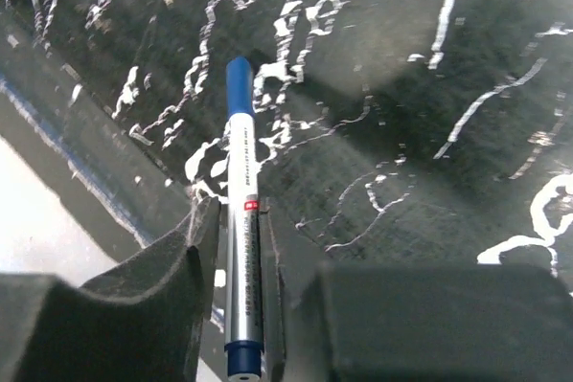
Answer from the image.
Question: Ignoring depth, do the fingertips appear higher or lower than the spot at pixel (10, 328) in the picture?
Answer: Higher.

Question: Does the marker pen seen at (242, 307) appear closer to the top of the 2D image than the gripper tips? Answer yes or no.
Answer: No.

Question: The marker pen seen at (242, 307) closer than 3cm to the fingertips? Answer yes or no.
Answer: No.

